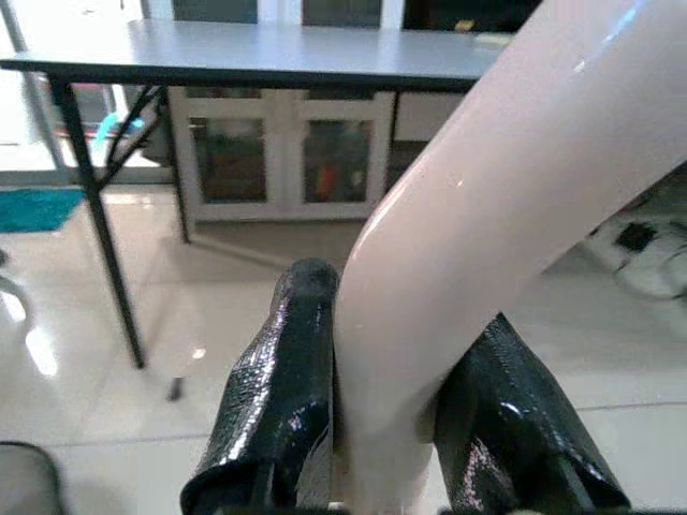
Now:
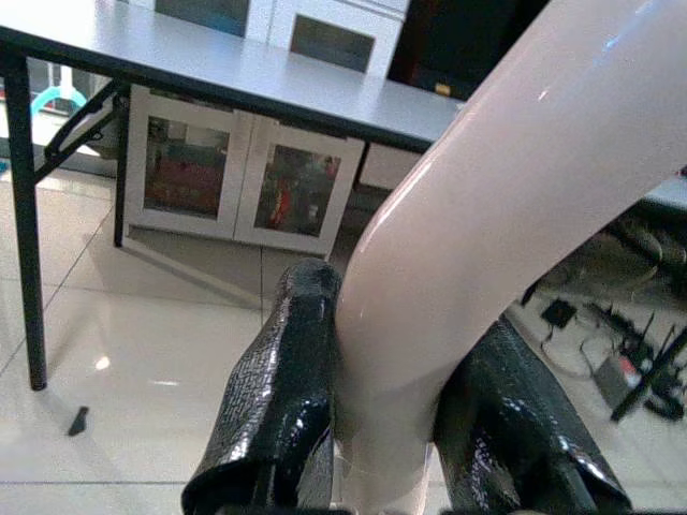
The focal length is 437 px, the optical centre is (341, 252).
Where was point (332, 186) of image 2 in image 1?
[369, 149]
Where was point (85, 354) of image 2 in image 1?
[174, 336]
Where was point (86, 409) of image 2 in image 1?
[180, 380]
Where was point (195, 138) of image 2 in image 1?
[235, 131]
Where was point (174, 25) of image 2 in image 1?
[192, 27]
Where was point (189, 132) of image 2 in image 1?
[229, 126]
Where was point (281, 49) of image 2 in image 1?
[294, 25]
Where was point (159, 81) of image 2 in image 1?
[180, 77]
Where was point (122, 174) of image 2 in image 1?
[178, 177]
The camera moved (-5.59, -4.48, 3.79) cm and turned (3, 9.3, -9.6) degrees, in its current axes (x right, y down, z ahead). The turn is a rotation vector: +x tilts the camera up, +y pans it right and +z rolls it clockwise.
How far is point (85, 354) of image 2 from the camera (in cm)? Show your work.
Same point in image 1: (174, 336)
Lens distortion: small
With the camera's turn undone = (174, 336) rotated by (-3, -9.3, 9.6) degrees = (69, 330)
Shift in y = 330 - 354 = -24 px
Pixels from centre = 330 - 252 = 78 px
Depth = (focal length * move down - pixels from centre * move ahead) / shift = (437 * (-4.48) - 78 * 3.79) / (-24) = (-1957.76 - 295.62) / (-24) = -2253.38 / (-24) = 93.9 cm
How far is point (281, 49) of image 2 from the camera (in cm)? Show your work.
Same point in image 1: (294, 25)
Lens distortion: small
With the camera's turn undone = (294, 25) rotated by (-3, -9.3, 9.6) degrees = (260, 38)
Shift in x = 260 - 281 = -21 px
Pixels from centre = 260 - 341 = -81 px
Depth = (focal length * move right - pixels from centre * move ahead) / shift = (437 * (-5.59) - (-81) * 3.79) / (-21) = (-2442.83 - (-306.99)) / (-21) = -2135.84 / (-21) = 101.7 cm
